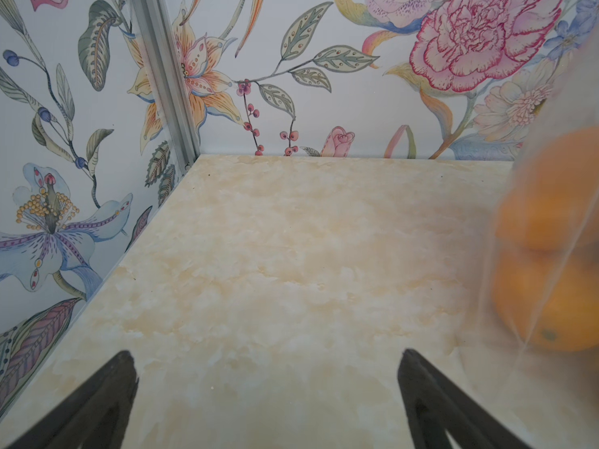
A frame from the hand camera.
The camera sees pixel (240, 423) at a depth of 185 mm.
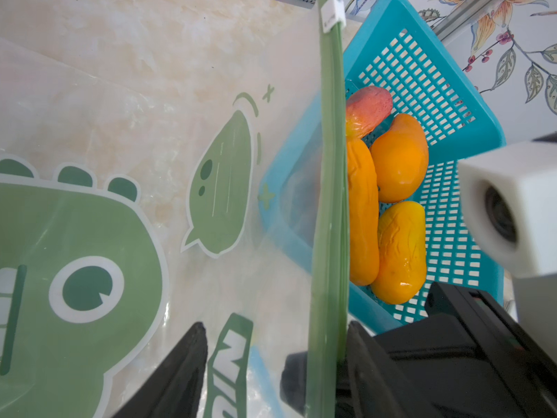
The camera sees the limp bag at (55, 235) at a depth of 171 mm.
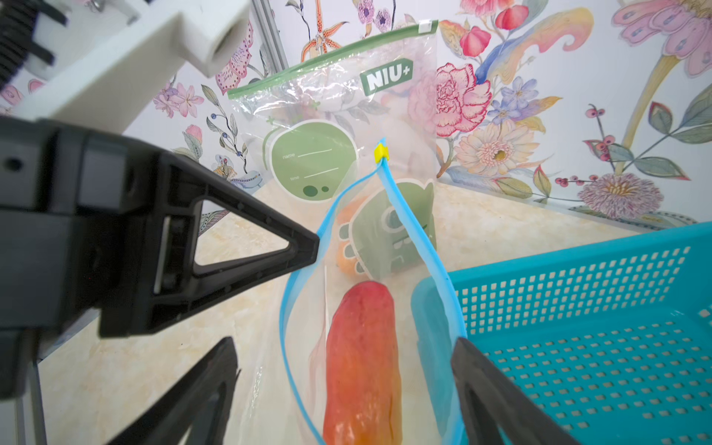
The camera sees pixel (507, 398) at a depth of 66 mm.
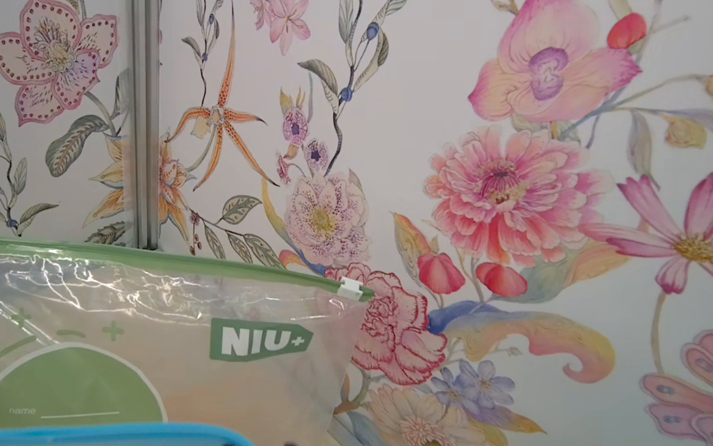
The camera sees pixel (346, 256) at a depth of 472 mm.
